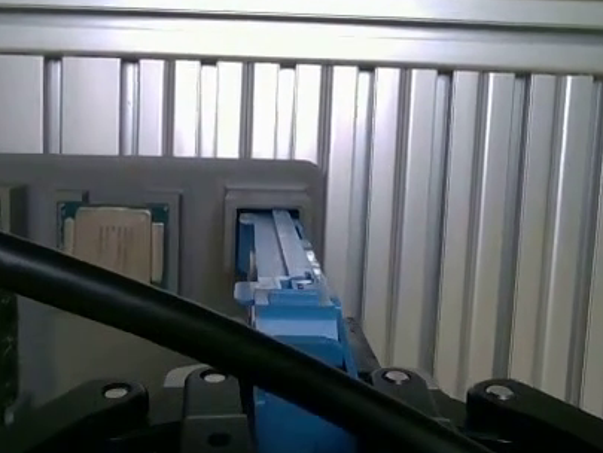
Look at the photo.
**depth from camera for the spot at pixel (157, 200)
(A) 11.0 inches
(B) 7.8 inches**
A

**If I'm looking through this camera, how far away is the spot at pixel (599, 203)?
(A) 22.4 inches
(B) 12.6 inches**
B

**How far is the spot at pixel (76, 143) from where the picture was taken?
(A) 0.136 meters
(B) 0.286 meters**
B

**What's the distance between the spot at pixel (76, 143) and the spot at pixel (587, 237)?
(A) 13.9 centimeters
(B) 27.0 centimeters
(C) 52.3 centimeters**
B

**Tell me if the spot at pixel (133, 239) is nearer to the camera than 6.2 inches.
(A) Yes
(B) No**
B

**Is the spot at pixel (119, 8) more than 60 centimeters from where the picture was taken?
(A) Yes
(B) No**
B

